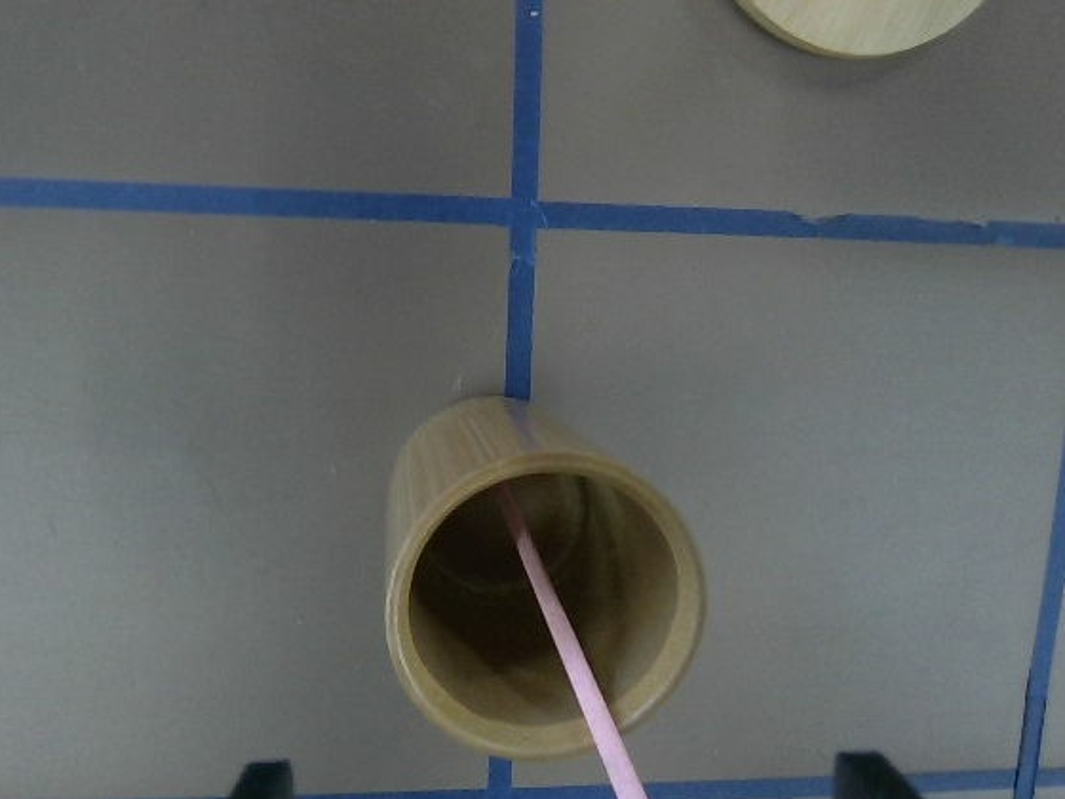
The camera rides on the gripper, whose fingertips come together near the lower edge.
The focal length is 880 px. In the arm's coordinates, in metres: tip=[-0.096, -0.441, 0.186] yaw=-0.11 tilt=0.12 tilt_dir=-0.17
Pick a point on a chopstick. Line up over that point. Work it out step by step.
Chopstick: at (586, 691)
Where the gripper would land: (470, 552)
Gap right in the image ≈ 0.021 m
Gap up in the image ≈ -0.014 m
Image right, in the arm's axes = (cos(yaw), sin(yaw)) = (cos(-0.11), sin(-0.11)) = (0.994, -0.110)
Image up, in the arm's axes = (-sin(yaw), cos(yaw)) = (0.110, 0.994)
Move = gap right × image right + gap up × image up = 0.021 × (0.994, -0.110) + (-0.014) × (0.110, 0.994) = (0.019, -0.016) m
New position = tip + move = (-0.096, -0.441) + (0.019, -0.016) = (-0.077, -0.457) m
Length of the move = √(0.019² + (-0.016)²) = 0.025 m
Already lined up (within 0.02 m)? 0.025 ≥ 0.02, so no
